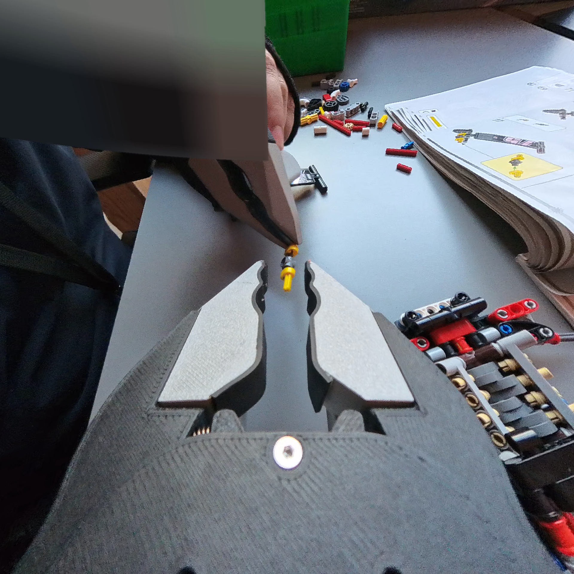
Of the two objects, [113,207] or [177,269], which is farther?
[113,207]

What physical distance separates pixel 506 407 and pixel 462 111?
0.318 metres

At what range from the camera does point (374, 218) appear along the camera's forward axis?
22.1cm

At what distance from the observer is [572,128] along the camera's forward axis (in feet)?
0.692

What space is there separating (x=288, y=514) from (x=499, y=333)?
0.145 m

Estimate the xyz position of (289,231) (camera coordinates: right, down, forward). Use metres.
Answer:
(0.002, -0.038, 0.162)

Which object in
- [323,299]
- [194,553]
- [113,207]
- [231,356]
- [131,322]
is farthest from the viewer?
[113,207]

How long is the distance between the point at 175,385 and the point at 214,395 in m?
0.012

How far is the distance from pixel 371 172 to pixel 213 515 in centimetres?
28.4

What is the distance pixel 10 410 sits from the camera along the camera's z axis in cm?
18.0

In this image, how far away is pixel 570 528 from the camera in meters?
0.082

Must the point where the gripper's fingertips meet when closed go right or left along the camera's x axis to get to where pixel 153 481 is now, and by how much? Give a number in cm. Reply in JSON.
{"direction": "left", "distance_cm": 2.5}

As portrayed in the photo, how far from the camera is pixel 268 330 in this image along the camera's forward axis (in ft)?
0.598

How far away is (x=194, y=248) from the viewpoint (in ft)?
0.787

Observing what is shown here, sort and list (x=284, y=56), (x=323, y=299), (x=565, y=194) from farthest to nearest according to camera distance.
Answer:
(x=284, y=56) > (x=565, y=194) > (x=323, y=299)

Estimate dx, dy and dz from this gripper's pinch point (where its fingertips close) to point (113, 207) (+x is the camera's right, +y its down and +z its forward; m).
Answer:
(-0.658, -0.288, 0.761)

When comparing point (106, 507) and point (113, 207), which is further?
point (113, 207)

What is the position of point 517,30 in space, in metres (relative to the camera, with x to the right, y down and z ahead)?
(0.342, -0.380, 0.357)

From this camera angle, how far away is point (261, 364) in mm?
75

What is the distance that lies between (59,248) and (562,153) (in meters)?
0.417

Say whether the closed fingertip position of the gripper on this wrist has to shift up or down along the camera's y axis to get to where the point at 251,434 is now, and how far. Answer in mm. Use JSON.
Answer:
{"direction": "down", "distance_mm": 46}

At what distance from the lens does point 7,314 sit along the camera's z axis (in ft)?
0.599

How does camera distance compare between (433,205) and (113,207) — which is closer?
(433,205)

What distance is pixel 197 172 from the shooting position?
0.181 metres

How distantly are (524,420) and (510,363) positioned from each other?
0.025 m

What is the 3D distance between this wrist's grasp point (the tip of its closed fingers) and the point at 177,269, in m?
0.130

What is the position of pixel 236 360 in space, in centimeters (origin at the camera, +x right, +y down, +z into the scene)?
(-1.5, 2.3, 7.4)
